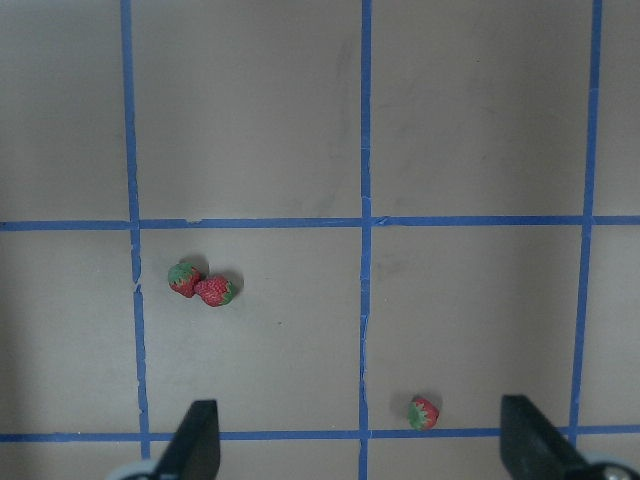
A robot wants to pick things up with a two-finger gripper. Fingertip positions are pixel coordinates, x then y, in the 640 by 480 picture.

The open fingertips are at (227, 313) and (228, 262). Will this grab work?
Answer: Yes

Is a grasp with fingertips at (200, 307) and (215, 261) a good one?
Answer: Yes

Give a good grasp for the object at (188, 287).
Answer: [[195, 306], [210, 261]]

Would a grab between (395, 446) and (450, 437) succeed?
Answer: No

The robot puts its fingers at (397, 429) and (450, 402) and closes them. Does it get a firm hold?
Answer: Yes

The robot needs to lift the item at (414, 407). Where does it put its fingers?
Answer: [[398, 420], [443, 400]]

